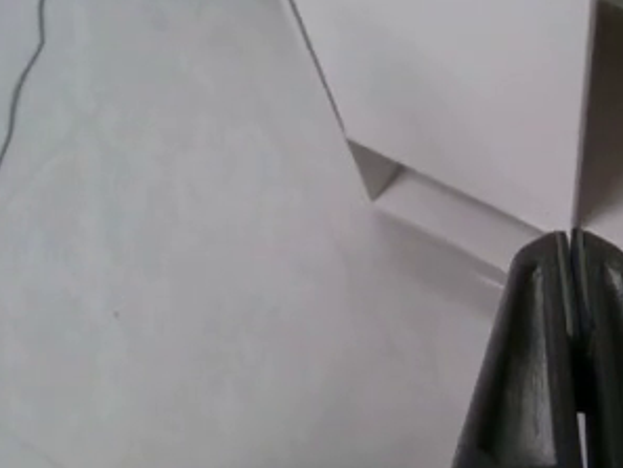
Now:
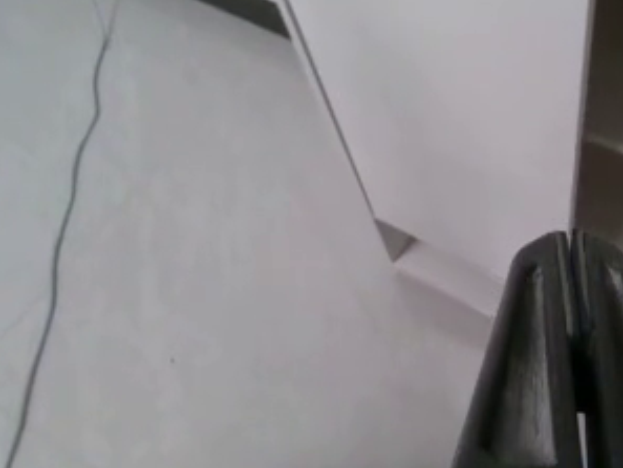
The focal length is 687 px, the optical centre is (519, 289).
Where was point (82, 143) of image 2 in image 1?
[25, 75]
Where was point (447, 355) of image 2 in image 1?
[434, 306]
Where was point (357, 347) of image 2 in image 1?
[329, 296]
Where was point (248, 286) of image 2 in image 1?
[205, 229]
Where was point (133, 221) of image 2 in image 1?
[77, 158]
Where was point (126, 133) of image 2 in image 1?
[75, 63]
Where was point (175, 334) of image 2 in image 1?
[119, 283]
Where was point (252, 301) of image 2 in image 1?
[210, 245]
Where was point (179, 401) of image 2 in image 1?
[121, 359]
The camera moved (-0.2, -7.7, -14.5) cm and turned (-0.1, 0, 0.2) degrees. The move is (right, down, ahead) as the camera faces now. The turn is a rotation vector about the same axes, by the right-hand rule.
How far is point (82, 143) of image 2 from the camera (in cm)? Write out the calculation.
Same point in image 1: (25, 75)
Lens distortion: small
Corrected for the turn = (25, 75) rotated by (0.1, 0, -0.2) degrees = (24, 75)
Shift in y = 75 - 143 = -68 px
Pixels from centre = 75 - 289 = -214 px
Depth = (focal length * move down - pixels from centre * move ahead) / shift = (687 * (-7.7) - (-214) * (-14.5)) / (-68) = (-5289.9 - 3103) / (-68) = -8392.9 / (-68) = 123.4 cm
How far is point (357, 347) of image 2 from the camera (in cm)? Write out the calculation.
Same point in image 1: (329, 296)
Lens distortion: small
Corrected for the turn = (329, 296) rotated by (0.1, 0, -0.2) degrees = (329, 295)
Shift in y = 295 - 347 = -52 px
Pixels from centre = 295 - 289 = 6 px
Depth = (focal length * move down - pixels from centre * move ahead) / shift = (687 * (-7.7) - 6 * (-14.5)) / (-52) = (-5289.9 - (-87)) / (-52) = -5202.9 / (-52) = 100.1 cm
